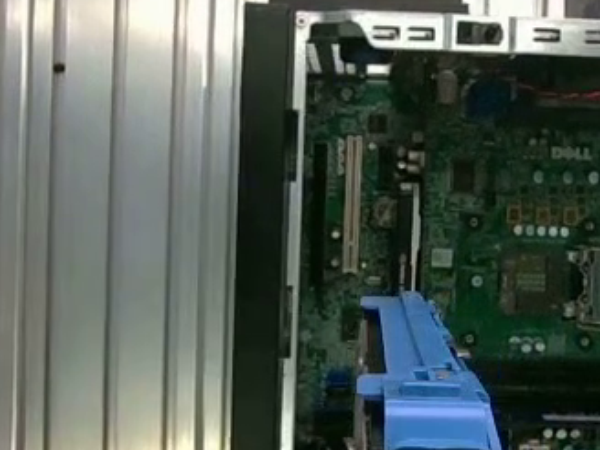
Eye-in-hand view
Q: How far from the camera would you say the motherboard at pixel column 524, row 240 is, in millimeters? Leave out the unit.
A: 455
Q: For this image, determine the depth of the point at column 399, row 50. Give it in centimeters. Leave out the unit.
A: 30.9
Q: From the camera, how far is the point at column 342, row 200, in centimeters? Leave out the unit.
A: 46.1
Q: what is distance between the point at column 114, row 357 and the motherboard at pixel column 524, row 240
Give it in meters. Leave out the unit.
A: 0.283
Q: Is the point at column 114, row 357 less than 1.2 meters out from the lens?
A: Yep.
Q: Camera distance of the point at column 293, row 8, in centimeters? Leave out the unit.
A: 31.6
